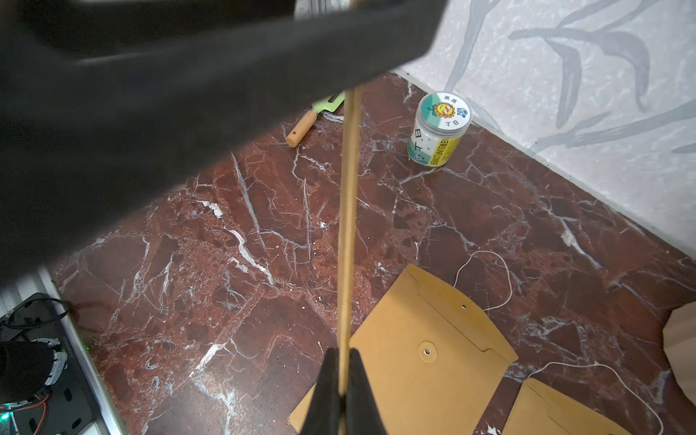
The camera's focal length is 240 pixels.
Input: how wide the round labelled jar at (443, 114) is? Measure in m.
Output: 0.074
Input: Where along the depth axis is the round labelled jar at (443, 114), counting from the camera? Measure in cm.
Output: 38.3
